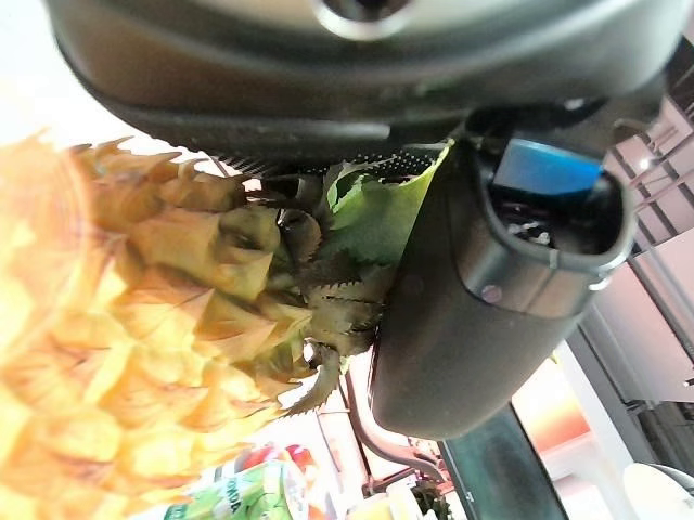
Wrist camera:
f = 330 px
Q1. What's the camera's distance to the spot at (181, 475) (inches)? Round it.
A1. 3 inches.

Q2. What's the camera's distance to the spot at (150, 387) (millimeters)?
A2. 68 millimeters.

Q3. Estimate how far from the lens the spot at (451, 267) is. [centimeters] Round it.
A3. 6 centimeters.

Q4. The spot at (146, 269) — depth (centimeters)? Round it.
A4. 7 centimeters.

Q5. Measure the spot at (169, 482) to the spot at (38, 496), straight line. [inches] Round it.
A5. 1 inch.

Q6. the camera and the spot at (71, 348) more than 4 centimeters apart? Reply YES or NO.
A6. YES.

